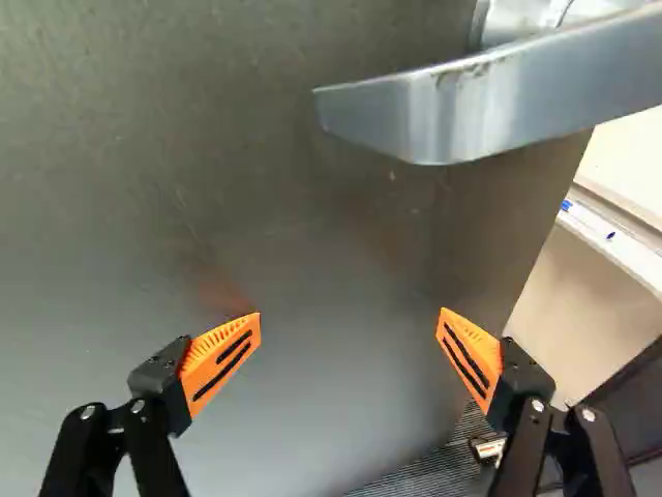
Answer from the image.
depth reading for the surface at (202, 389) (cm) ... 12.4
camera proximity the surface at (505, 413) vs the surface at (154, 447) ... surface at (154, 447)
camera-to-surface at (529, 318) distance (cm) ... 87.2
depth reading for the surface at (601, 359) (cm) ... 63.9
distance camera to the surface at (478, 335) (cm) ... 14.2
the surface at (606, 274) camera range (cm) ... 59.1
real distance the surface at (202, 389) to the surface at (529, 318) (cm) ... 106.8
